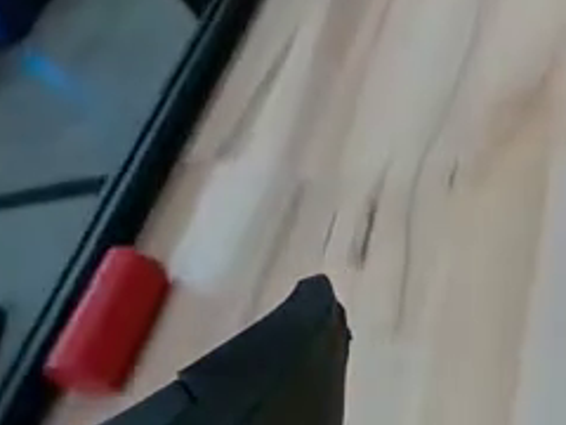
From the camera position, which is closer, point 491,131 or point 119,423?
point 119,423

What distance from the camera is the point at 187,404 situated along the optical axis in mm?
73

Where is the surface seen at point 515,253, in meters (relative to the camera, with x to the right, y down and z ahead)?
(0.087, 0.016, 0.278)

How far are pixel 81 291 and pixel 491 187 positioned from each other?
208 mm

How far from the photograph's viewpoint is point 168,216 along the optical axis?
42.4cm

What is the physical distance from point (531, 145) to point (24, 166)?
98.45 inches

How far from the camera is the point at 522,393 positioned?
9.60 inches

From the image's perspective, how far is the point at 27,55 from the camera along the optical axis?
327.2 centimetres

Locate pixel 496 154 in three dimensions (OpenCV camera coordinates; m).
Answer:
(0.091, -0.024, 0.315)

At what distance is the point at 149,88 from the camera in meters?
2.516

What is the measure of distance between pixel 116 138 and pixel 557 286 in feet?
7.367

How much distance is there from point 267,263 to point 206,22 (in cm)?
21.0

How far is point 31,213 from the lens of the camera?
241.7cm

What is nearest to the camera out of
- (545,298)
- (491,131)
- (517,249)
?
(545,298)

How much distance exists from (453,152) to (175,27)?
8.105 ft

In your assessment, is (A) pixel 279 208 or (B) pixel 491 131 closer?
(B) pixel 491 131

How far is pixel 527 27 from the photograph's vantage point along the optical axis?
13.96 inches

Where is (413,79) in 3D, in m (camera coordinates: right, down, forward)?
(0.066, -0.067, 0.379)

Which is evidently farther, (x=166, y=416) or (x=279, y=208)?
(x=279, y=208)

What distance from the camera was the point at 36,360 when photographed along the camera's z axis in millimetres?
380

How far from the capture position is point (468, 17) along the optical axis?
386 millimetres

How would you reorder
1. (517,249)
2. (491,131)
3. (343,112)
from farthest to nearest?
(343,112) > (491,131) > (517,249)

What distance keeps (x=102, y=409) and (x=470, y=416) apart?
6.93 inches
